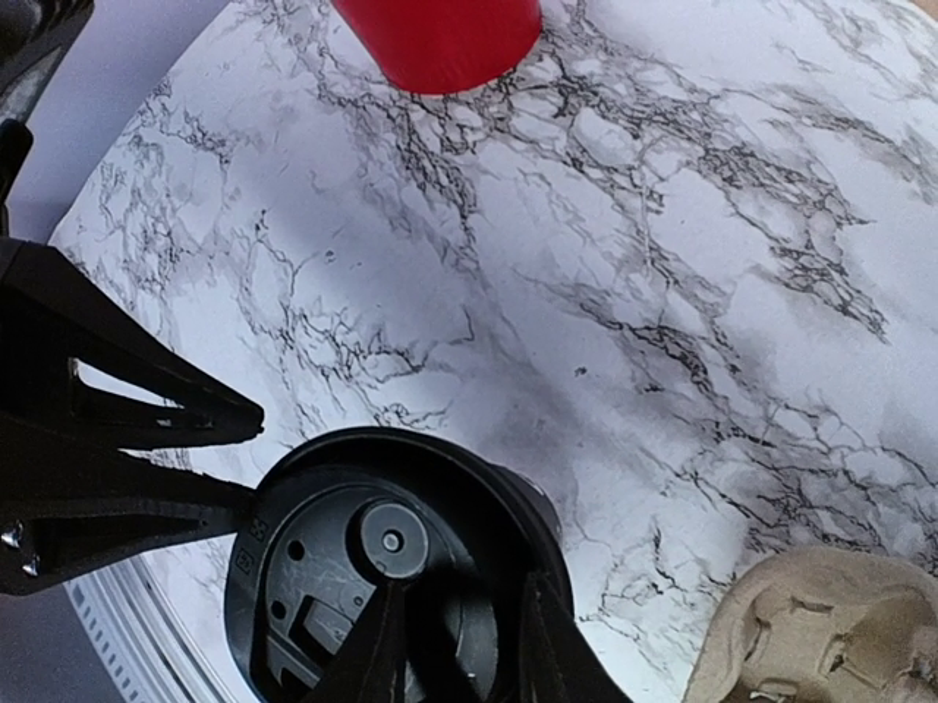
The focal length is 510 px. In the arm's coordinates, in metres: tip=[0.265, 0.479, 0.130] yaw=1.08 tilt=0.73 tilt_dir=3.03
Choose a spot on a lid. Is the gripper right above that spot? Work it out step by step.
Lid: pixel (337, 586)
Going straight down, the gripper lands at: (463, 603)
Gap right in the picture ≈ -0.028 m
Gap up in the picture ≈ 0.001 m
Picture right, in the arm's axes = (cos(yaw), sin(yaw)) = (cos(1.08), sin(1.08)) = (0.471, 0.882)
Picture up, in the arm's axes = (-sin(yaw), cos(yaw)) = (-0.882, 0.471)
Move = gap right × picture right + gap up × picture up = -0.028 × (0.471, 0.882) + 0.001 × (-0.882, 0.471) = (-0.014, -0.024) m
New position = tip + move = (0.265, 0.479) + (-0.014, -0.024) = (0.251, 0.455) m
Length of the move = √((-0.014)² + (-0.024)²) = 0.028 m
Lined up (within 0.02 m)? 0.028 ≥ 0.02, so no
